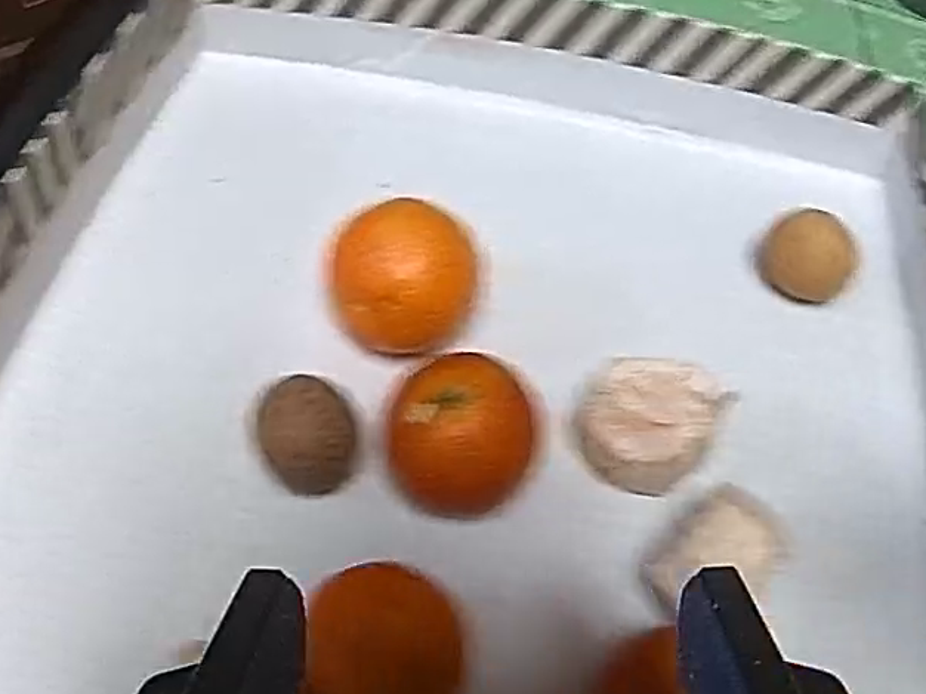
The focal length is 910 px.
Moving the brown round fruit seen at (x=306, y=432) away from the photo's centre by pushing: which side is the pusher on, left or right? -> Right
After turning this image a quarter turn clockwise, is the tan round fruit seen at (x=809, y=255) below or above the brown round fruit seen at (x=306, y=432)? -> Below
If this image loads line by line from the bottom up, which of the tan round fruit seen at (x=809, y=255) or the brown round fruit seen at (x=306, y=432) appears on screen first? -> The brown round fruit
